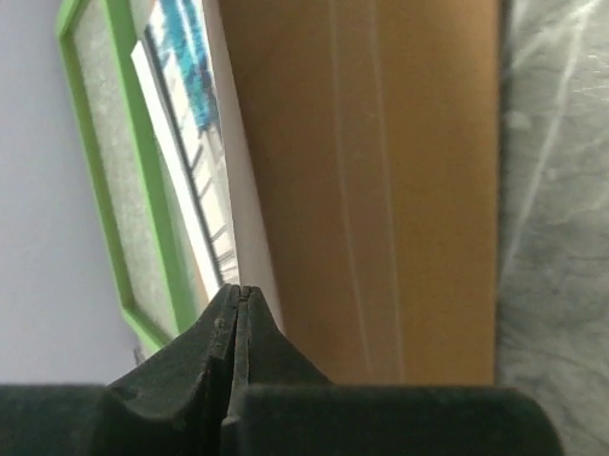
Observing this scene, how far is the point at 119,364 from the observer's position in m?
0.852

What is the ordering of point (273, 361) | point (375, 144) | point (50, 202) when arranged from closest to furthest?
point (273, 361), point (375, 144), point (50, 202)

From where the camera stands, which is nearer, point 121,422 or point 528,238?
point 121,422

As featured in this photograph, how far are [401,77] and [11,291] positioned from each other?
75.4 cm

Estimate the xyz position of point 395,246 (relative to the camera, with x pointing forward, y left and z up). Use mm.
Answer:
(174, -29, -6)

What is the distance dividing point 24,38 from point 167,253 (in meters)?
0.448

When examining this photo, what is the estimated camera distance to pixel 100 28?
55.5cm

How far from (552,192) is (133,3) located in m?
0.399

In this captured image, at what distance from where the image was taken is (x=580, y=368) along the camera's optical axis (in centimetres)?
15.7

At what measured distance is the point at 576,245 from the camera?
149 mm

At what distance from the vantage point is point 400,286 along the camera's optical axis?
6.91 inches

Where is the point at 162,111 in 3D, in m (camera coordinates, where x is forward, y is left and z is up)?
(0.415, 0.115, 0.094)

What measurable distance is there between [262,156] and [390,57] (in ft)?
0.167

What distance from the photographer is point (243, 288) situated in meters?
0.137

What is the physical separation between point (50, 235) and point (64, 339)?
169mm

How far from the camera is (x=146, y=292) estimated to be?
26.87 inches

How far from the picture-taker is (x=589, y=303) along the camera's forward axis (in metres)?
0.151

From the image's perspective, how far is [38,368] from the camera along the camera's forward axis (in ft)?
2.565

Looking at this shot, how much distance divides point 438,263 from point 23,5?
74.6 centimetres

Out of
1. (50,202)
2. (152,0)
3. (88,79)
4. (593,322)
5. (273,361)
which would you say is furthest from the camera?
(50,202)

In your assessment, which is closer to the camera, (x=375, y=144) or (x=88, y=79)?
(x=375, y=144)

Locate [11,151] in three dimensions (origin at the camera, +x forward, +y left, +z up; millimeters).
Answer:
(712, 418, 109)

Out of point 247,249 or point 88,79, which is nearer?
point 247,249
